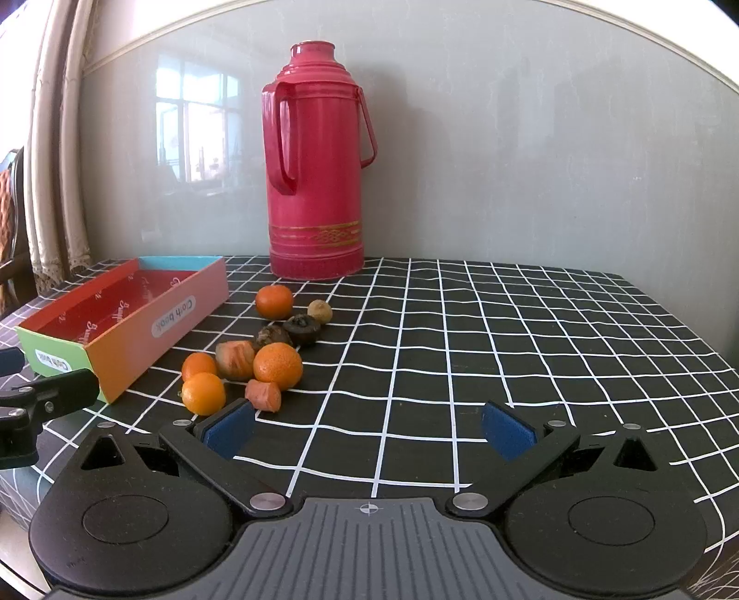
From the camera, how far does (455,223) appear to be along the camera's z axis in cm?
57.6

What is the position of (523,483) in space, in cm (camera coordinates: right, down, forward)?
(3.2, 3.4, 6.0)

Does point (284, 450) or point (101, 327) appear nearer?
point (284, 450)

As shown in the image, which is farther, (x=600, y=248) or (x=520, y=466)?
(x=600, y=248)

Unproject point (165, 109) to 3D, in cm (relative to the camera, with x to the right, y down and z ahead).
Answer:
(-43.1, -44.8, 54.9)

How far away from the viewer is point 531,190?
1.740ft

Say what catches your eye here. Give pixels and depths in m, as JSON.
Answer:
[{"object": "counter", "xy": [508, 333], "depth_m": 0.348}, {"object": "tall red thermos", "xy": [317, 162], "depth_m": 0.429}]

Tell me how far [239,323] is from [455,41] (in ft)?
1.88

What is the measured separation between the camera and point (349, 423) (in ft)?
0.76

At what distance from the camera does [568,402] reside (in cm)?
24.0

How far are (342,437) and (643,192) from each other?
70.0 centimetres

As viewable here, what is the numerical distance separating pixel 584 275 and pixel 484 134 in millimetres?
306

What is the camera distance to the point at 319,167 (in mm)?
433

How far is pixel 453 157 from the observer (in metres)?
0.53

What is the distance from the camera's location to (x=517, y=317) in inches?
15.01

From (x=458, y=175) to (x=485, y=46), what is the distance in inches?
10.07

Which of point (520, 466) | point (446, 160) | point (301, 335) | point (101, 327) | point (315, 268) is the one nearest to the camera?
point (520, 466)

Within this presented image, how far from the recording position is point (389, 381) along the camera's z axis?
0.28 meters
